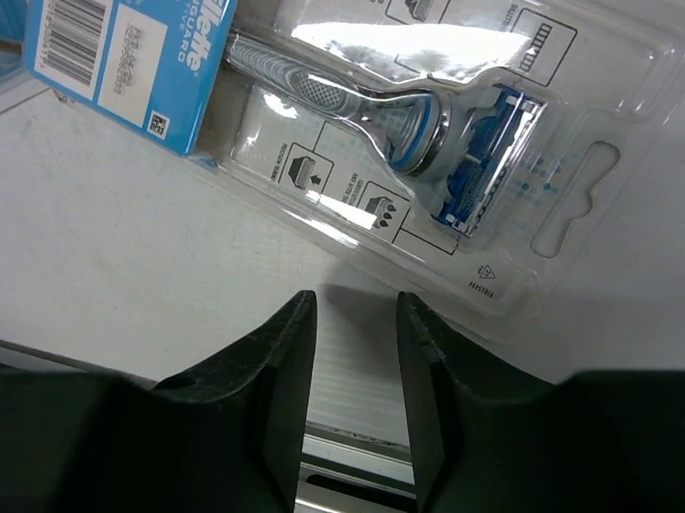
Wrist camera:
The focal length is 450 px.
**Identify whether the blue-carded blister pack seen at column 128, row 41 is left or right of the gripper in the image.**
left

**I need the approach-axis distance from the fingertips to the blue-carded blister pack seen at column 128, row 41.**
about 2.0 inches

